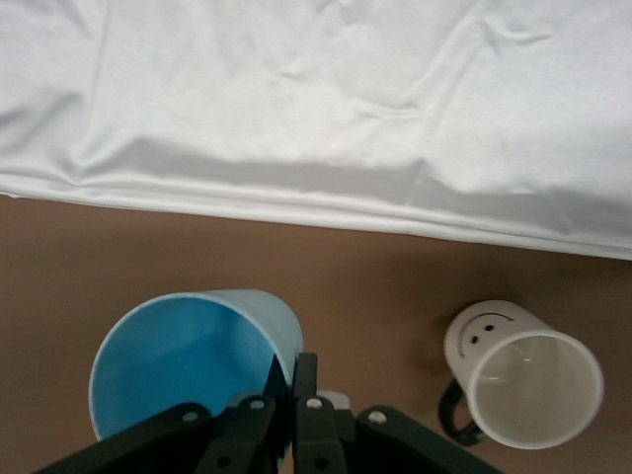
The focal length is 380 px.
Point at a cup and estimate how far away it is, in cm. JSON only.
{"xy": [529, 380], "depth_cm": 33.9}
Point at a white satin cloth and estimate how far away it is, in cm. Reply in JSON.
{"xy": [468, 120], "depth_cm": 32.2}
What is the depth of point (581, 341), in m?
0.351
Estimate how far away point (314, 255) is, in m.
0.351
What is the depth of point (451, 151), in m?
0.326
